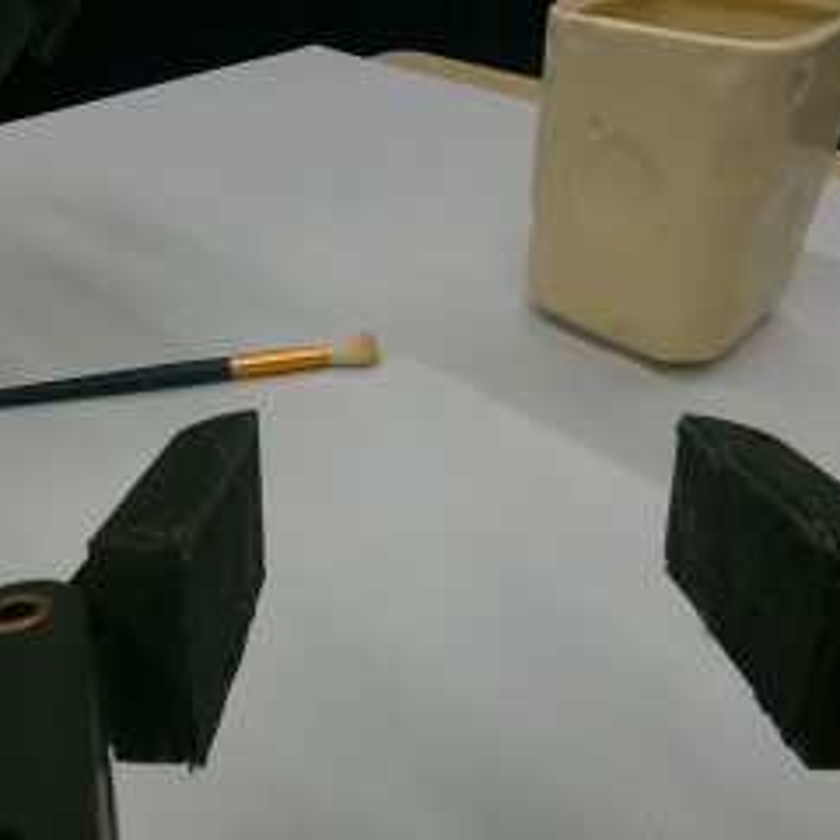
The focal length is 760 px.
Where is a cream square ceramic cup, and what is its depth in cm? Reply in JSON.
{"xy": [698, 89], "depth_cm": 20.6}
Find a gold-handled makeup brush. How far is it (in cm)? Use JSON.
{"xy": [355, 351], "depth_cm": 27.2}
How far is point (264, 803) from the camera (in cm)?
15.7
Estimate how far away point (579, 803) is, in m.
0.155
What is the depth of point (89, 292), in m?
0.323
